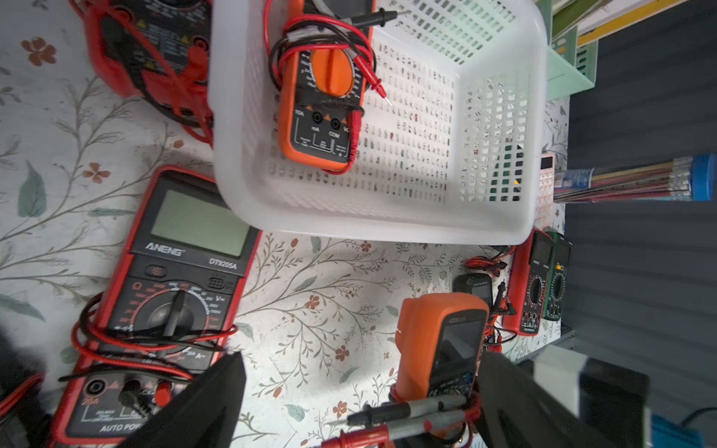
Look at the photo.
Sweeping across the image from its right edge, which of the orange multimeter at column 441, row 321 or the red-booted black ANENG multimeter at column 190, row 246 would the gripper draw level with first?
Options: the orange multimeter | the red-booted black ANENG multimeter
the orange multimeter
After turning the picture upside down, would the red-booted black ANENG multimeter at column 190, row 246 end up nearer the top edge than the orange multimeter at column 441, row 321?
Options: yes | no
no
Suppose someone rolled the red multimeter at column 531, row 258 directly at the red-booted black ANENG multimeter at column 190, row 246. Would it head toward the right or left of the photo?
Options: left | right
left
